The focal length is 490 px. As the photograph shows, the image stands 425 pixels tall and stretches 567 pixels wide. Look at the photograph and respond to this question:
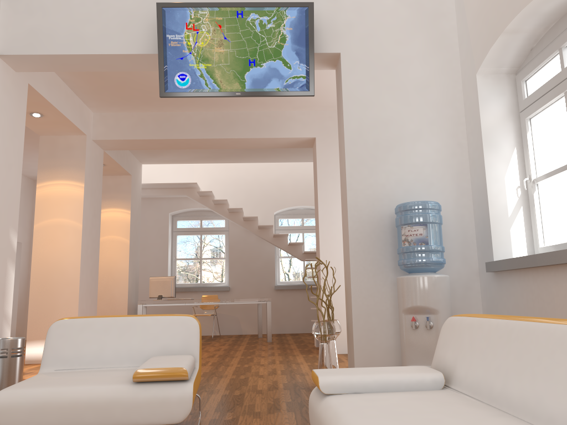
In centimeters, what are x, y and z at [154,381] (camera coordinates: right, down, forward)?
(-63, 83, 240)

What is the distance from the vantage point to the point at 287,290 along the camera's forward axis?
10.5 meters

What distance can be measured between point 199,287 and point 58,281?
4.25 metres

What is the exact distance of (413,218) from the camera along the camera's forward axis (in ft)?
12.8

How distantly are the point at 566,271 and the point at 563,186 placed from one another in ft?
4.49

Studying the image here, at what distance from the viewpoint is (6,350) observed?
4393 millimetres

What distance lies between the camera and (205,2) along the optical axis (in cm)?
432

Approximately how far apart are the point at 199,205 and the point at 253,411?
7799mm

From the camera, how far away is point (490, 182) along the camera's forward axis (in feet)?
13.4

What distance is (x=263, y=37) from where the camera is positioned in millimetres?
4374

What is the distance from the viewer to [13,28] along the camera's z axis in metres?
4.52

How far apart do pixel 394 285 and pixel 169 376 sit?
2.38 m

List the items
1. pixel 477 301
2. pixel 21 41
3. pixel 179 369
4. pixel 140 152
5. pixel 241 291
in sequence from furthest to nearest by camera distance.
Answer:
pixel 241 291, pixel 140 152, pixel 21 41, pixel 477 301, pixel 179 369

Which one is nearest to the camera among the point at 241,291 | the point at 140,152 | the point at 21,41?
the point at 21,41

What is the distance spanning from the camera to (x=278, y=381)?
447 centimetres

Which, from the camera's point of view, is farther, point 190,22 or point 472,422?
point 190,22

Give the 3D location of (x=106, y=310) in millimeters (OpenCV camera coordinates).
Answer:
(-3062, 1686, 8471)

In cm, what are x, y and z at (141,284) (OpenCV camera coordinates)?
(-302, 153, 1045)

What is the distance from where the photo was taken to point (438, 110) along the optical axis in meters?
4.51

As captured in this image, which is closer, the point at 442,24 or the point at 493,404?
the point at 493,404

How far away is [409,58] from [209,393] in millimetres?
3459

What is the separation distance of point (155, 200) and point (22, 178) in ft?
8.96
